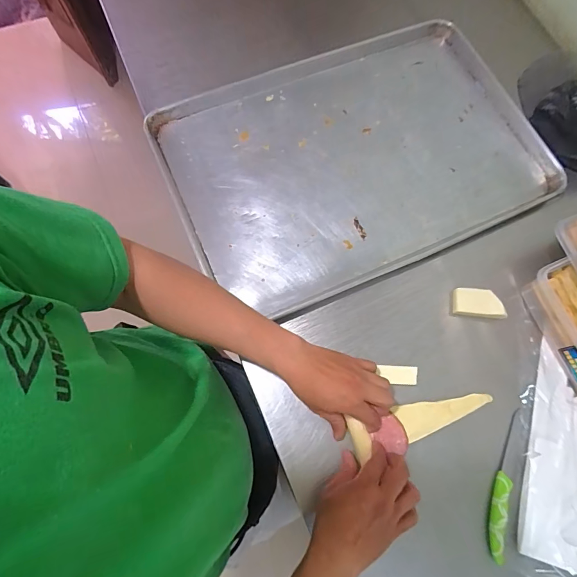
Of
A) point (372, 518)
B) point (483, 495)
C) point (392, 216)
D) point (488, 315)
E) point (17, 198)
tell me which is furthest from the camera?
point (392, 216)

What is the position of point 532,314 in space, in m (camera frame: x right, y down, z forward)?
(0.373, 0.040, 0.556)

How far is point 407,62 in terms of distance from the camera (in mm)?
705

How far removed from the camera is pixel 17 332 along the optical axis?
0.216 metres

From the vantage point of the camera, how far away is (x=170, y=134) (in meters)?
0.640

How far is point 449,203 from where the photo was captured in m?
0.612

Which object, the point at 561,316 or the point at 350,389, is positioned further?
the point at 561,316

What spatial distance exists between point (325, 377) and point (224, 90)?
523 millimetres

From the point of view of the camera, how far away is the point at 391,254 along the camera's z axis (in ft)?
1.890

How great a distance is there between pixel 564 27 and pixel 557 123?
301 millimetres

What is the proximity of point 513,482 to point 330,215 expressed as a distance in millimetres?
456

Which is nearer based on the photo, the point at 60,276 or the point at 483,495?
the point at 60,276

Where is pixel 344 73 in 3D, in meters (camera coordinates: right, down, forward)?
(0.106, -0.403, 0.694)

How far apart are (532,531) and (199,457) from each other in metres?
0.431

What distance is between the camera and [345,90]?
0.680 m

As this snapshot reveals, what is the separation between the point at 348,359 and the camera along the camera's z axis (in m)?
0.471

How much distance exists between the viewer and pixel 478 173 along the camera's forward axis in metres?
0.633

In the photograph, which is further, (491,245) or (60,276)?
(491,245)

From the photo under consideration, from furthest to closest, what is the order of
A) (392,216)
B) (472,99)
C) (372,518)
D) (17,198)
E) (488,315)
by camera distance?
1. (472,99)
2. (392,216)
3. (488,315)
4. (372,518)
5. (17,198)

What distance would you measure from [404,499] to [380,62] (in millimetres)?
729

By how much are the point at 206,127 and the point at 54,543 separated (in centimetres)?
61.7

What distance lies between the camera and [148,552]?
0.777ft

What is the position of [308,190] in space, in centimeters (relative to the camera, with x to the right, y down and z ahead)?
(3.3, -16.1, 61.1)
